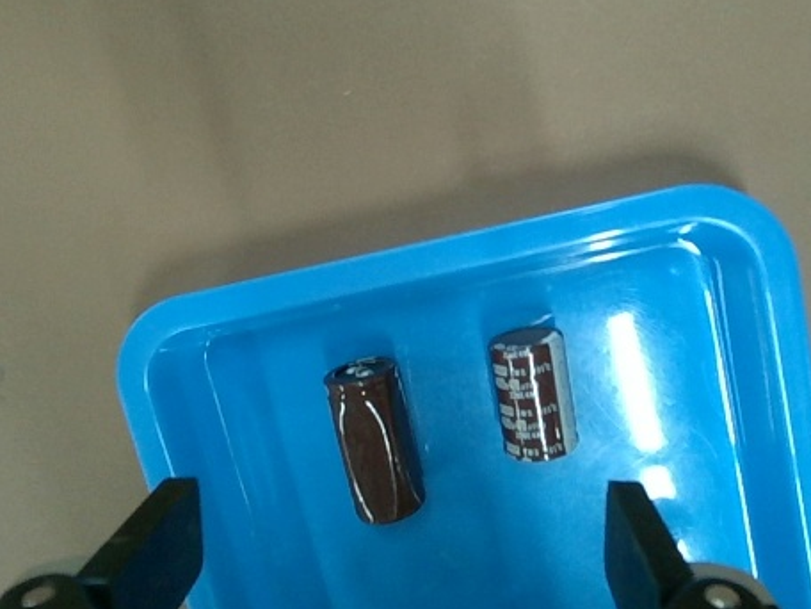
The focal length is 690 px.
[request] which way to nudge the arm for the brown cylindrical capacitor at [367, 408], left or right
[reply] left
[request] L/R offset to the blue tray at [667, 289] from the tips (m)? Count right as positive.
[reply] +0.10
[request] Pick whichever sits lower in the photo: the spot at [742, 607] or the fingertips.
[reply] the spot at [742, 607]
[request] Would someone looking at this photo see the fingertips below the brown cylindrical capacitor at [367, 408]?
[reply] yes
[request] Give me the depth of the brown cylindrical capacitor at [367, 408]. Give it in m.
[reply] 0.27
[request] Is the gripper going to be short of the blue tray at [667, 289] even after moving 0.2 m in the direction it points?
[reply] no
